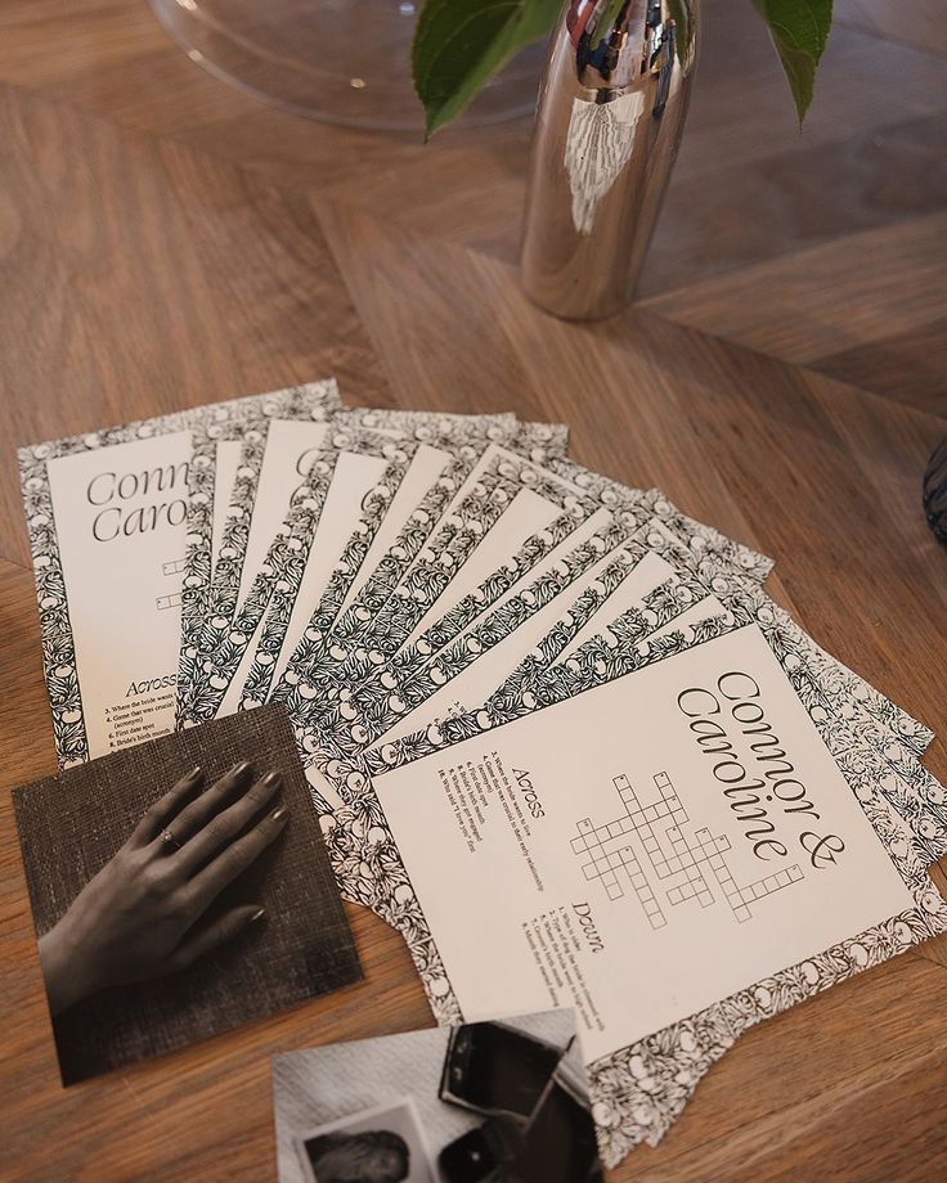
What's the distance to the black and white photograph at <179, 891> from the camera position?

60.6 cm

